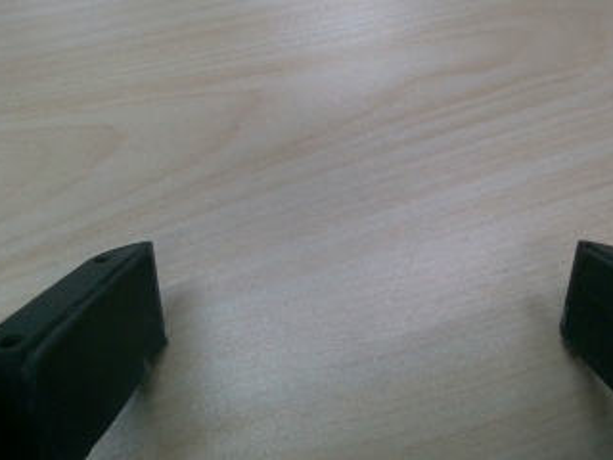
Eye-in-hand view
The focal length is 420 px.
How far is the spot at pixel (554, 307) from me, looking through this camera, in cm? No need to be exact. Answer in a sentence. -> From where the picture was taken, the spot at pixel (554, 307) is about 10 centimeters away.
